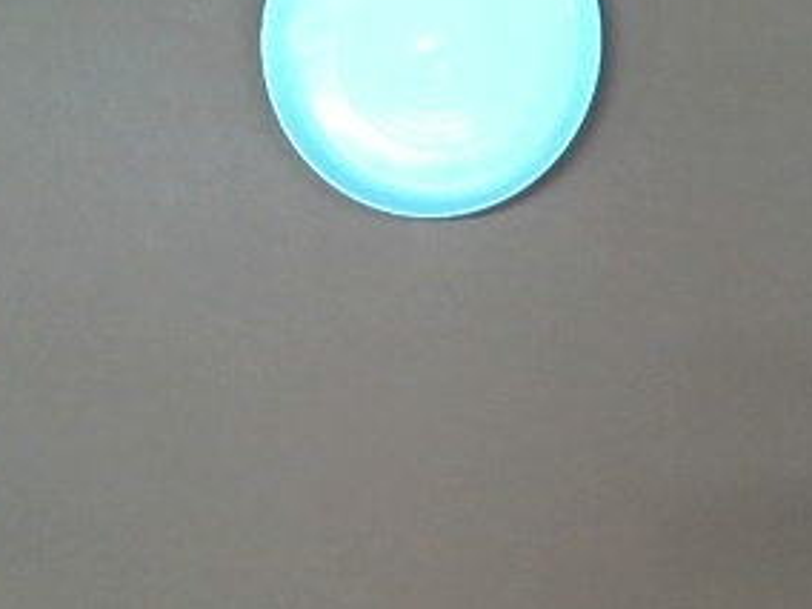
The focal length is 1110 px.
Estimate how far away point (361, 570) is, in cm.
66.2
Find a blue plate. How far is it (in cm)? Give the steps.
Pixel: (430, 21)
Edge pixels: (261, 41), (598, 41)
Span in the image = 598 - 261 = 337 px
Real span ≈ 18.6 cm
Depth = focal length * real span / span in the image = 1110 * 18.6 / 337 = 61.3 cm
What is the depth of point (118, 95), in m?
0.634
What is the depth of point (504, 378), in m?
0.639
